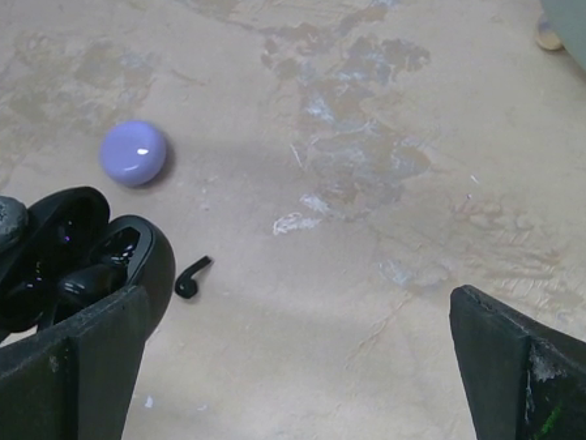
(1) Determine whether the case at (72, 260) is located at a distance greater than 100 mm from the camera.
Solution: Yes
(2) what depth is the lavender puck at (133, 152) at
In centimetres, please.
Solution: About 37.1 cm from the camera.
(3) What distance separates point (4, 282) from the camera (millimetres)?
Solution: Somewhere near 140 mm.
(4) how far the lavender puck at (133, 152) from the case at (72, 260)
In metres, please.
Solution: I get 0.231 m.
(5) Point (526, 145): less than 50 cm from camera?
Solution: Yes
